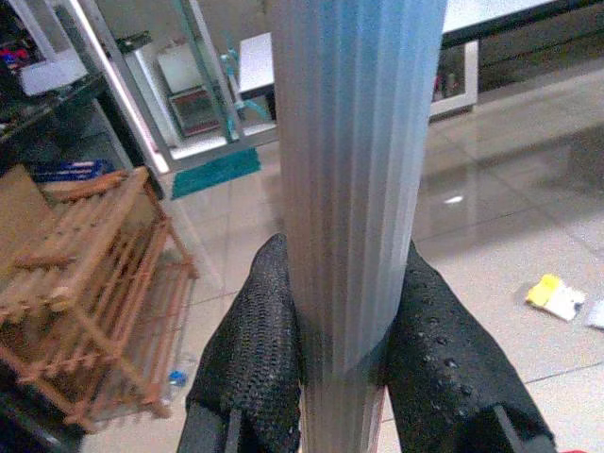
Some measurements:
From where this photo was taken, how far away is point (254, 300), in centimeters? 7.2cm
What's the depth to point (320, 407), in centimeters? 8.3cm
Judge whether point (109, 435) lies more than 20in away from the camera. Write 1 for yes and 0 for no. 1
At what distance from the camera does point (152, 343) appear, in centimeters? 114.7cm
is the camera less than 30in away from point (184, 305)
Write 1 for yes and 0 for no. 0
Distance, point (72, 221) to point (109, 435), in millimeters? 544mm
